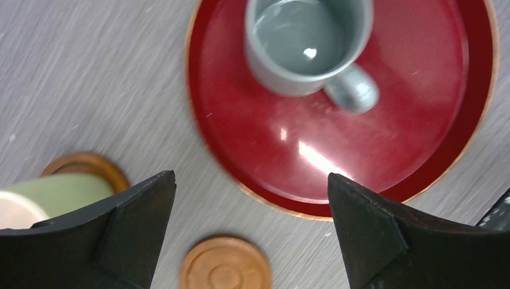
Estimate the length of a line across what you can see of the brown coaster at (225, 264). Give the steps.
True span ≈ 9.8 cm
Opposite edges: (183, 262), (267, 262)
Span in pixels = 267 - 183 = 84 px
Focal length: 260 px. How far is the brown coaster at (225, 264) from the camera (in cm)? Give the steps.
Distance from the camera = focal length × true span / span in pixels = 260 × 9.8 / 84 = 30.3 cm
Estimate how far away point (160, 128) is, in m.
0.29
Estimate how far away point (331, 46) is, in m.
0.27
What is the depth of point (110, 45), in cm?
28.0
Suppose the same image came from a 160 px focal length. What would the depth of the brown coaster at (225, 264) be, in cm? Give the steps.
Distance from the camera = focal length × true span / span in pixels = 160 × 9.8 / 84 = 18.7 cm
